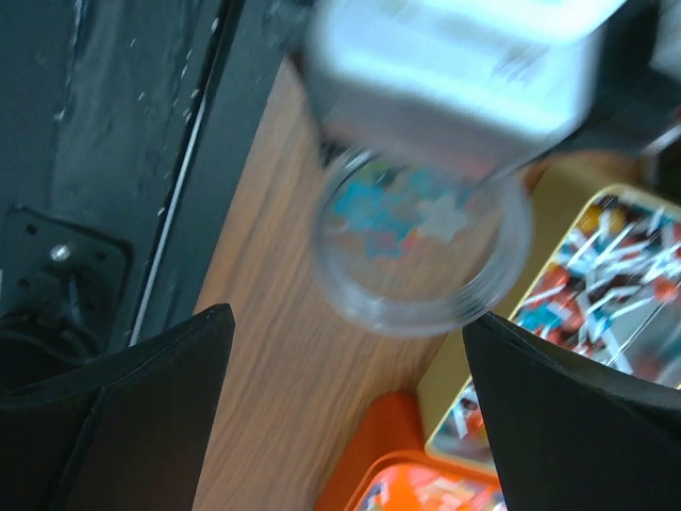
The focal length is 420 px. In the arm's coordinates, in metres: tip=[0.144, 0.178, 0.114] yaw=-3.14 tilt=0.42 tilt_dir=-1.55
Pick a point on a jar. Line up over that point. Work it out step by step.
Jar: at (419, 249)
Spot straight below the gripper: (348, 211)
Gap right in the picture: about 0.043 m
Gap up in the picture: about -0.023 m
Picture right, in the arm's axes = (cos(yaw), sin(yaw)) = (cos(-3.14), sin(-3.14)) = (-1.000, -0.002)
Picture up, in the arm's axes = (-sin(yaw), cos(yaw)) = (0.002, -1.000)
Move = gap right * picture right + gap up * picture up = 0.043 * (-1.000, -0.002) + (-0.023) * (0.002, -1.000) = (-0.043, 0.023) m
Goal = tip + move = (0.144, 0.178) + (-0.043, 0.023) = (0.101, 0.201) m
Length of the move = sqrt((-0.043)^2 + 0.023^2) = 0.049 m
Lined up before moving (within 0.02 m)? 0.049 >= 0.02, so no
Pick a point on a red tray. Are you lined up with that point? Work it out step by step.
Red tray: at (426, 489)
Spot straight below the gripper: (348, 211)
Gap right in the picture: about 0.065 m
Gap up in the picture: about -0.243 m
Picture right, in the arm's axes = (cos(yaw), sin(yaw)) = (cos(-3.14), sin(-3.14)) = (-1.000, -0.002)
Picture up, in the arm's axes = (-sin(yaw), cos(yaw)) = (0.002, -1.000)
Move = gap right * picture right + gap up * picture up = 0.065 * (-1.000, -0.002) + (-0.243) * (0.002, -1.000) = (-0.065, 0.243) m
Goal = tip + move = (0.144, 0.178) + (-0.065, 0.243) = (0.079, 0.421) m
Length of the move = sqrt((-0.065)^2 + 0.243^2) = 0.252 m
Lined up (within 0.02 m)? 0.252 >= 0.02, so no
